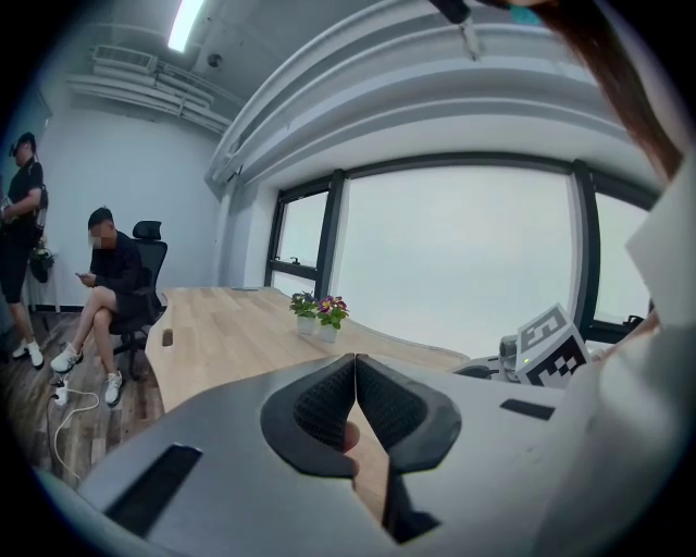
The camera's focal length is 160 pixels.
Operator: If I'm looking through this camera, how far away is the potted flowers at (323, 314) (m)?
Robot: 0.501 meters
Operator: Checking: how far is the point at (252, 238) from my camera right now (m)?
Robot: 1.581 meters
